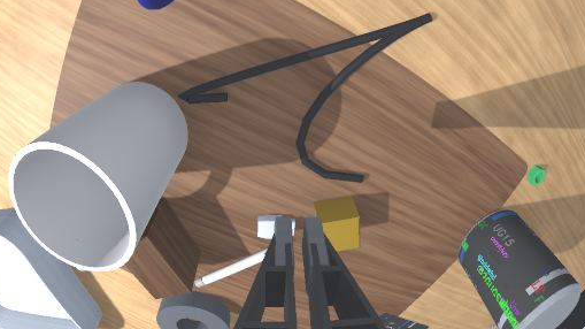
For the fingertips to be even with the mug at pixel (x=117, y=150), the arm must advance 1.6 cm.
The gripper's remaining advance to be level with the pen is 8.6 cm.
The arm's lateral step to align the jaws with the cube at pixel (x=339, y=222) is 3.4 cm right.
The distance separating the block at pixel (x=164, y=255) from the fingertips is 11.9 cm.
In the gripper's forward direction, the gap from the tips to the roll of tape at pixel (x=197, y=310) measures 7.2 cm.
